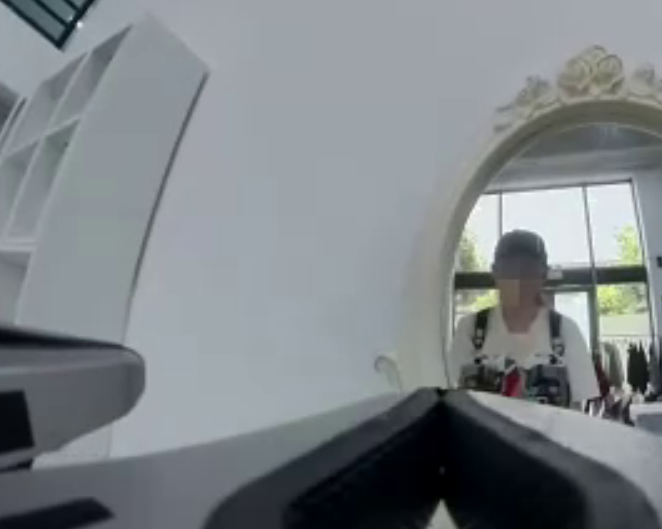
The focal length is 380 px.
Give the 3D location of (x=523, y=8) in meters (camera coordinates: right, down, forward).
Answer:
(0.345, -0.490, 0.546)

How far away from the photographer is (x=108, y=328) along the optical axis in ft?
2.827

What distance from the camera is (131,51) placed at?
846 mm

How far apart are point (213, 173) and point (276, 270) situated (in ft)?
1.094

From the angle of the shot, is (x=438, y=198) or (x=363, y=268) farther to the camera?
(x=363, y=268)

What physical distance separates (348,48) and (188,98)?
50.9 centimetres

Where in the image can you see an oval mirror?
(615, 250)

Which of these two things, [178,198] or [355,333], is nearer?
[355,333]

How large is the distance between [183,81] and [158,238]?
44.6 centimetres

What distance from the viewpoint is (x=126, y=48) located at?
83.4 cm

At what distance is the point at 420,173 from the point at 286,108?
1.276 feet

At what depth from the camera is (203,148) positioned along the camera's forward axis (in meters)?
0.926

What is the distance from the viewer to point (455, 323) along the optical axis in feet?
1.589

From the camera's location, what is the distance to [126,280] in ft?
2.950

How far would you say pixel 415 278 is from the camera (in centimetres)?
49.2

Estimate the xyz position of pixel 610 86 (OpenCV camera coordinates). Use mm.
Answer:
(378, -245, 383)

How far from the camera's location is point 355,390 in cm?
55.7

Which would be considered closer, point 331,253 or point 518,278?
point 518,278
